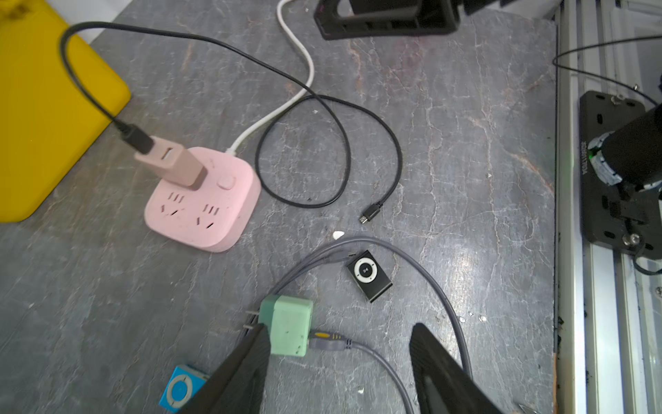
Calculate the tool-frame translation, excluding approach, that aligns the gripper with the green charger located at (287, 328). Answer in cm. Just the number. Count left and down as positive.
(4.3, 9.2)

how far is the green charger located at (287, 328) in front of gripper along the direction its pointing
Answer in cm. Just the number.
7.1

